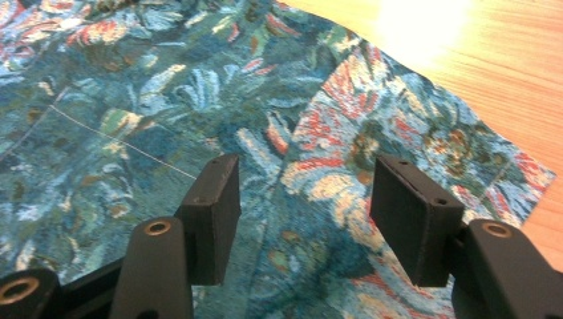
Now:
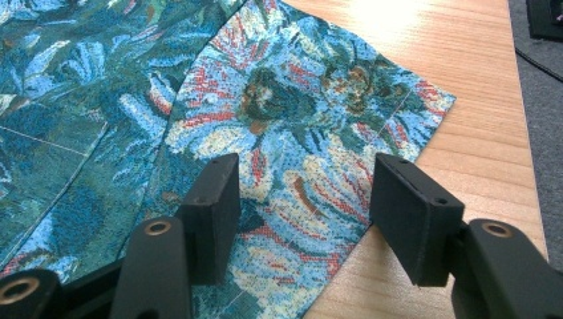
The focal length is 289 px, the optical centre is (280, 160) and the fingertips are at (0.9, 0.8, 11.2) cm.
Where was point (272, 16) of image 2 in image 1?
[376, 67]
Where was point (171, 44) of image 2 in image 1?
[289, 86]
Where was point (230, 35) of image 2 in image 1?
[339, 81]
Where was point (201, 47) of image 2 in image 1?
[314, 91]
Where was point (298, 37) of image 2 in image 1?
[405, 93]
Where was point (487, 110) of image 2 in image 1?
out of view
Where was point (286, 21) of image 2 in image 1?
[390, 75]
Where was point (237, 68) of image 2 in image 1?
[349, 117]
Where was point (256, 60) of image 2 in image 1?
[367, 111]
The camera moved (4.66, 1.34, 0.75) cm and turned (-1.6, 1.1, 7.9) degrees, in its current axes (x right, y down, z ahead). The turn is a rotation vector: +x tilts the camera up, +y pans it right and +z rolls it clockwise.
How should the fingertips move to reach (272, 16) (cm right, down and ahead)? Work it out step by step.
Same point in image 1: (376, 67)
Lens distortion: small
Without the rotation = (376, 67) rotated by (1.6, -1.1, -7.9) degrees = (357, 47)
Disparity in x = 357 - 272 = 85 px
Pixels from centre = 357 - 280 = 77 px
Depth = (focal length * move right - pixels from centre * move ahead) / disparity = (289 * 4.66 - 77 * 0.75) / 85 = (1346.74 - 57.75) / 85 = 1288.99 / 85 = 15.2 cm
Right of the camera = (x - centre x) * depth / focal length = (272 - 280) * 15.2 / 289 = -0.4 cm
Down from the camera = (y - centre y) * depth / focal length = (16 - 160) * 15.2 / 289 = -7.6 cm
Offset = (right, down, depth) - fingertips = (-0.4, -7.6, 15.2) - (0.9, 0.8, 11.2) = (-1.3, -8.4, 4.0) cm
Between the fingers? no
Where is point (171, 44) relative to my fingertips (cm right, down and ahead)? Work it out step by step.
Same point in image 1: (289, 86)
Lens distortion: small
Without the rotation = (289, 86) rotated by (1.6, -1.1, -7.9) degrees = (273, 77)
Disparity in x = 273 - 171 = 102 px
Pixels from centre = 273 - 280 = -7 px
Depth = (focal length * move right - pixels from centre * move ahead) / disparity = (289 * 4.66 - (-7) * 0.75) / 102 = (1346.74 - (-5.25)) / 102 = 1351.99 / 102 = 13.3 cm
Right of the camera = (x - centre x) * depth / focal length = (171 - 280) * 13.3 / 289 = -5.0 cm
Down from the camera = (y - centre y) * depth / focal length = (44 - 160) * 13.3 / 289 = -5.3 cm
Offset = (right, down, depth) - fingertips = (-5.0, -5.3, 13.3) - (0.9, 0.8, 11.2) = (-5.9, -6.1, 2.1) cm
Between the fingers? no
